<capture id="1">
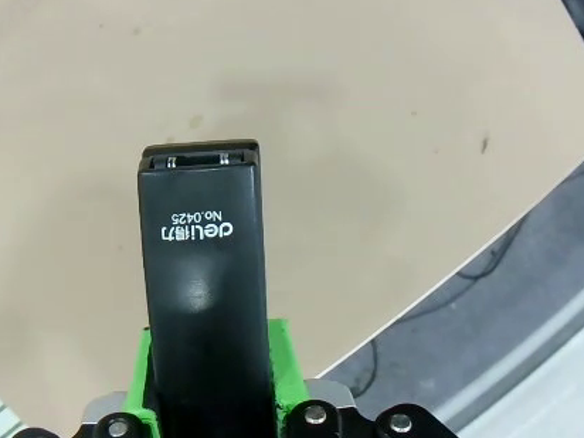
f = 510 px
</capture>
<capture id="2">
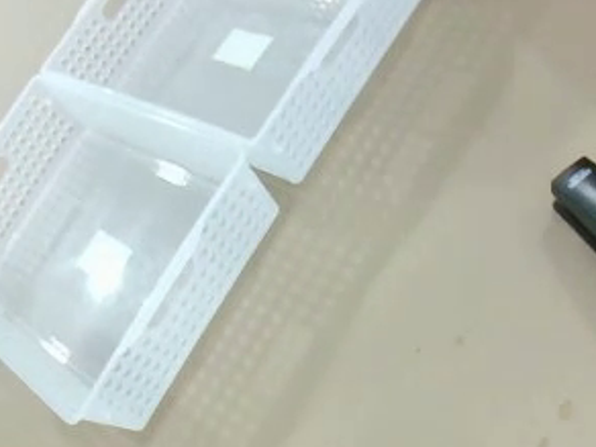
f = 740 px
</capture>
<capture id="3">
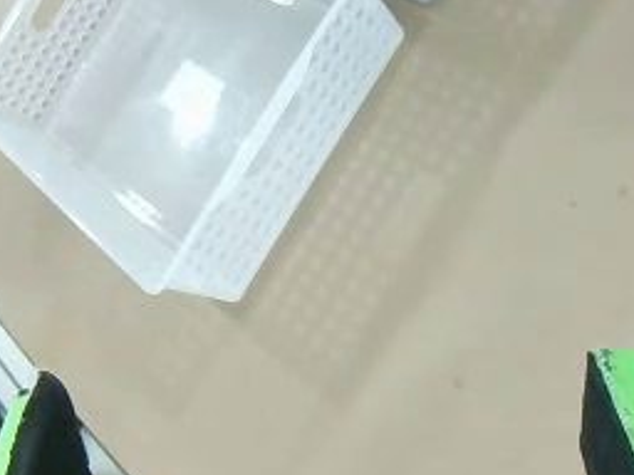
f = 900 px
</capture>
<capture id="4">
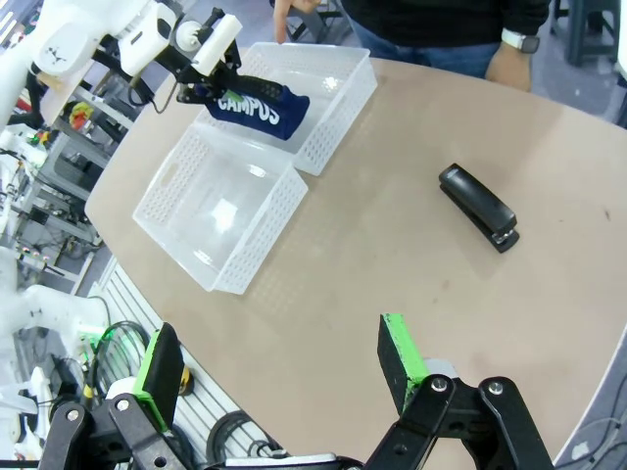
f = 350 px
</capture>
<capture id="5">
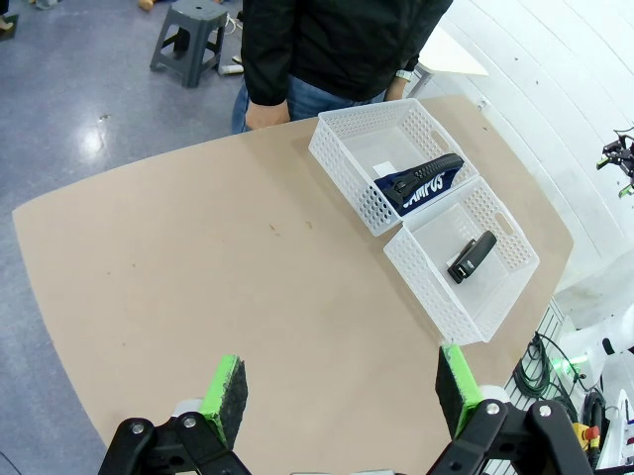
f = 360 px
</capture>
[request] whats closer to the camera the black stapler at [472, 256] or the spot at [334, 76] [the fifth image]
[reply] black stapler at [472, 256]
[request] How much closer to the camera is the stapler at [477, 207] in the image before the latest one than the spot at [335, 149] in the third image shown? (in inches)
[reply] 6.8
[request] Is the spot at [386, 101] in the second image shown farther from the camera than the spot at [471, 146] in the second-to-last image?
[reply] Yep.
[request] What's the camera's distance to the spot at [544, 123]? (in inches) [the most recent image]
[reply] 63.2
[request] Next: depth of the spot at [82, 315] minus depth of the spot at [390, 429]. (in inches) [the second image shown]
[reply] 6.1
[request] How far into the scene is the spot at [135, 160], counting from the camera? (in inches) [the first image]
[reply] 14.1
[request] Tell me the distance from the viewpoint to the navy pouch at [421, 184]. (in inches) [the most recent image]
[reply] 21.5
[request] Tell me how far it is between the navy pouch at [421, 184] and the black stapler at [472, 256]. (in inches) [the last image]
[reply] 6.1
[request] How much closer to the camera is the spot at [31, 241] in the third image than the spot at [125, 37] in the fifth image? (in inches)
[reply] 43.6
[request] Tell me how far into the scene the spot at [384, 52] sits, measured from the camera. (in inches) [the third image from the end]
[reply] 20.4
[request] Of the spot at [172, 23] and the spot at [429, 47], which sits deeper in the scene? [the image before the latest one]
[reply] spot at [429, 47]
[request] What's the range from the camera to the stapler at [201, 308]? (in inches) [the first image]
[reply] 4.5
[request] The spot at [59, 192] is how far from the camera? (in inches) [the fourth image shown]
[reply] 84.8
